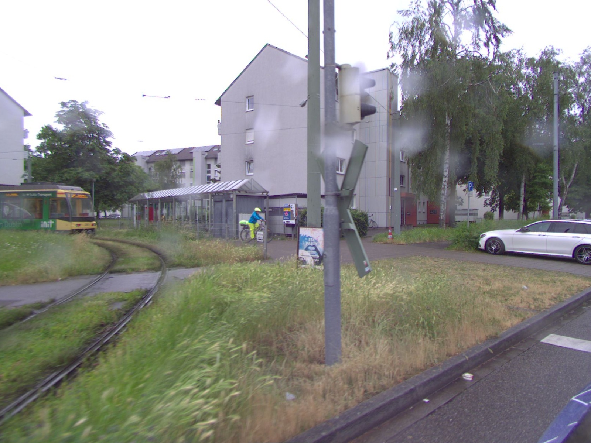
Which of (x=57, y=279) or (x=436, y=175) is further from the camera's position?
(x=436, y=175)

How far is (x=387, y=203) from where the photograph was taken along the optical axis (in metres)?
30.1

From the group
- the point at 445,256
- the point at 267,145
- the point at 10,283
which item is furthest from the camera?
the point at 267,145

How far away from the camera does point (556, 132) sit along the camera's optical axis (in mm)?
26455

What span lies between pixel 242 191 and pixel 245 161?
354 inches

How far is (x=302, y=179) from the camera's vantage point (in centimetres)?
2772

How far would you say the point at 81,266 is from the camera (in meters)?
9.31

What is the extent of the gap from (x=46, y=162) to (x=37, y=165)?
2.64m

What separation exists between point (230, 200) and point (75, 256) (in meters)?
10.4

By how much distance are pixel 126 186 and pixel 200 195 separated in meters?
14.6

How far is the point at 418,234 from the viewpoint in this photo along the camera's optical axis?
1866 centimetres

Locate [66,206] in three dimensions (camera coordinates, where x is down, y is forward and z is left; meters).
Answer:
(-0.86, 22.04, 13.93)

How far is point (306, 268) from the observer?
6.49m

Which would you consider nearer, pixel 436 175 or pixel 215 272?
pixel 215 272

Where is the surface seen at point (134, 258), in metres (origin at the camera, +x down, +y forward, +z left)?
(1.14, 11.57, 5.11)

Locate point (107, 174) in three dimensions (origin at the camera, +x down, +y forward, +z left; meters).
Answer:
(-4.58, 36.66, 18.99)

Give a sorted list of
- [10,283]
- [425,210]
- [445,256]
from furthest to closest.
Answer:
[425,210] → [445,256] → [10,283]

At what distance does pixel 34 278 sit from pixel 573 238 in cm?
1621

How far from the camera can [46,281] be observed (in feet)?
26.2

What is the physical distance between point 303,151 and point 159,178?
5194 centimetres

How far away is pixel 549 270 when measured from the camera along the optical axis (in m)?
10.3

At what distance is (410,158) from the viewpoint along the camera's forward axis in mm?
21483

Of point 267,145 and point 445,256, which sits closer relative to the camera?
point 445,256
